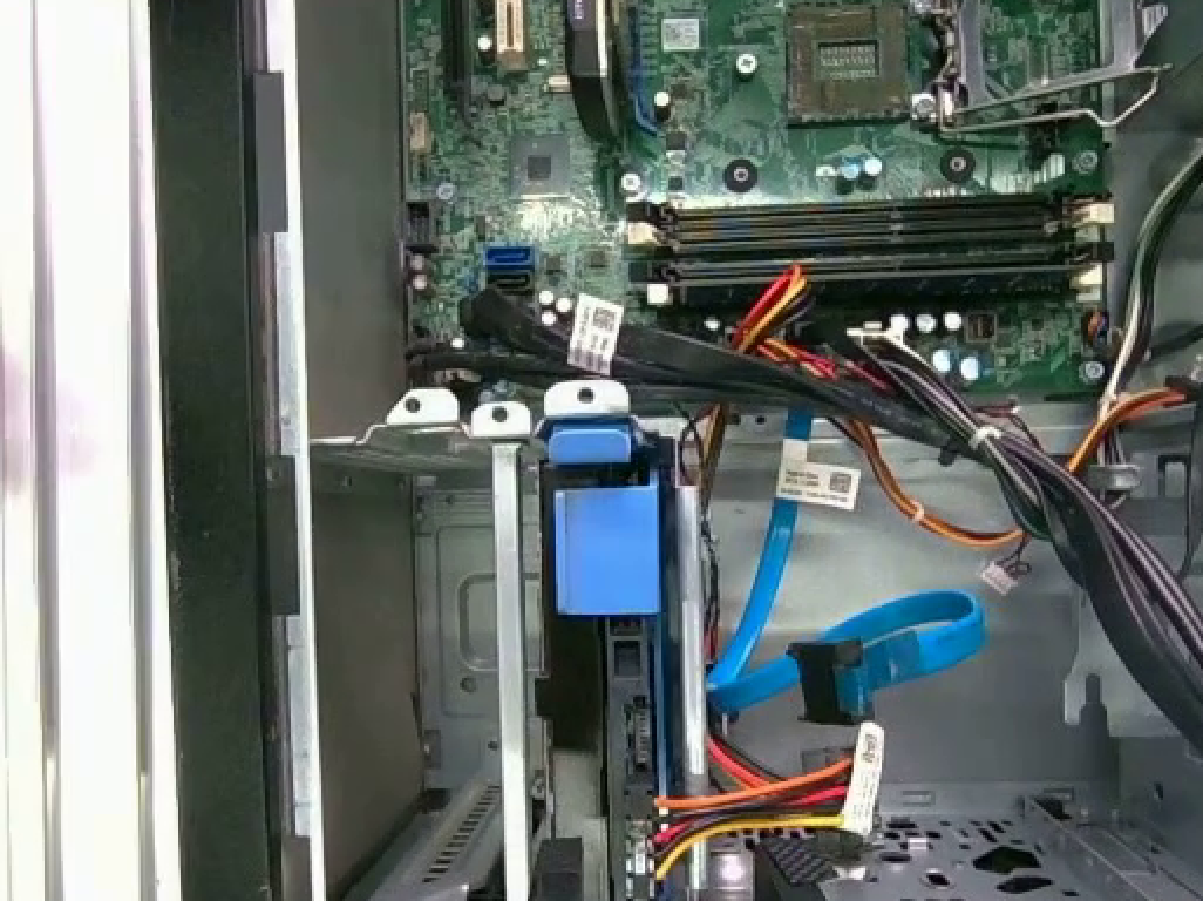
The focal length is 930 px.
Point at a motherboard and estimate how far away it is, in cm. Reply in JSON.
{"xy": [648, 132], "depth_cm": 32.8}
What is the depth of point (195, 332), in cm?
18.0
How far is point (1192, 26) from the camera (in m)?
0.278
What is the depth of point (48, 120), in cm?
36.4
